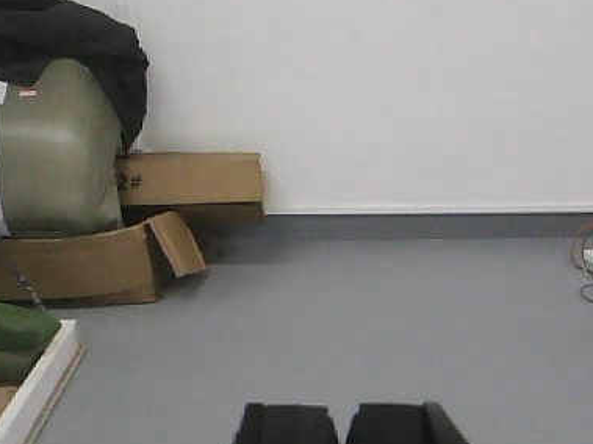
the spot at pixel (273, 213) depth estimate	2.91 m.
direct distance the spot at pixel (359, 143)–the spot at pixel (503, 268)	0.68 m.
the spot at pixel (227, 386) depth estimate	1.93 m.
